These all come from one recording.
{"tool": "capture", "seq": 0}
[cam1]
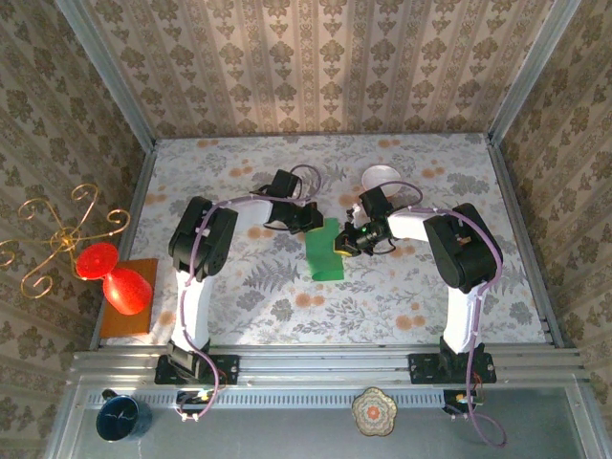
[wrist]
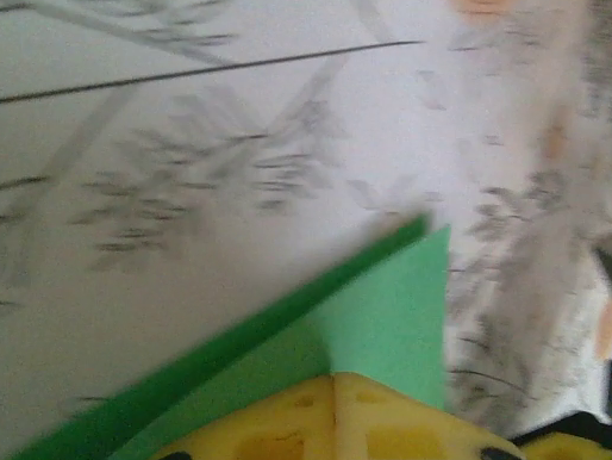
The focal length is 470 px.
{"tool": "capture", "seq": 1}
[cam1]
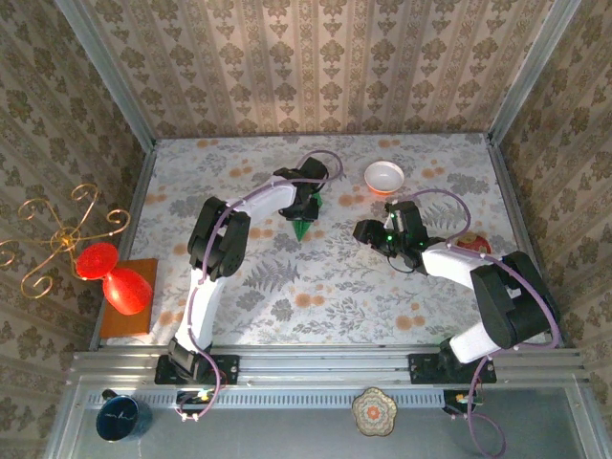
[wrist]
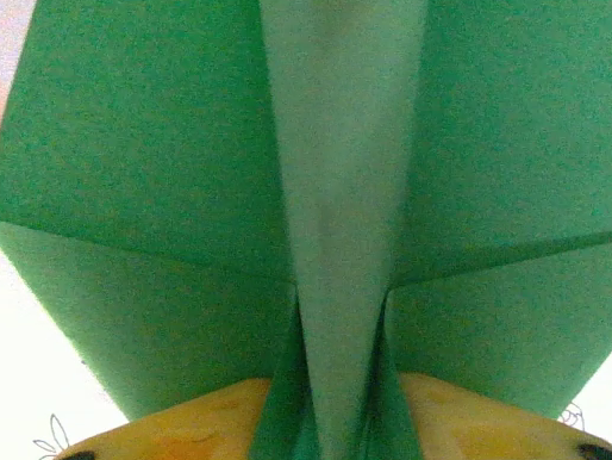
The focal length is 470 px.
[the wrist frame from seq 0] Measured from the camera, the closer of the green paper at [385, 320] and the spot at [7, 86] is the spot at [7, 86].
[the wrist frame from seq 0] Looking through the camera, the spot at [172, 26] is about 6 cm away.
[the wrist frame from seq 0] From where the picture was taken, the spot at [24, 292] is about 6 cm away.
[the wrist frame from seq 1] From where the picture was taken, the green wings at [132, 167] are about 9 cm away.
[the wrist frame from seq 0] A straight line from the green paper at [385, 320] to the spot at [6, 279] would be 7 cm long.
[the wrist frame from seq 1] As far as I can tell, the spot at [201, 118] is 8 cm from the camera.
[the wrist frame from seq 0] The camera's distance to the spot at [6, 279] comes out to 6 cm.
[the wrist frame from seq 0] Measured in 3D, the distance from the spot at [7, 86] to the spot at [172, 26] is 2 cm.
